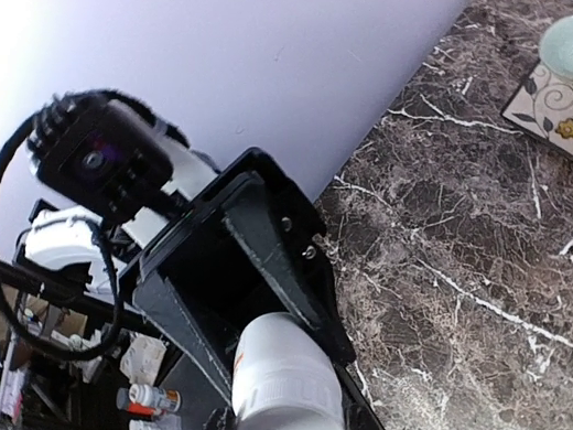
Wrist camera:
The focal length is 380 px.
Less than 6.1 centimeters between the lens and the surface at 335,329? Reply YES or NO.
NO
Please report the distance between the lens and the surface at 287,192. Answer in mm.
Estimated at 188 millimeters.
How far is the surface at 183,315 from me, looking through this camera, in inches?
The camera is 5.5 inches from the surface at 183,315.
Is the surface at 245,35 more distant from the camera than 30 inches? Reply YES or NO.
NO
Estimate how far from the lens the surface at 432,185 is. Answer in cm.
52.6 centimeters or so.
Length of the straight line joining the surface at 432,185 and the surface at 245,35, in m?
approx 0.379 meters
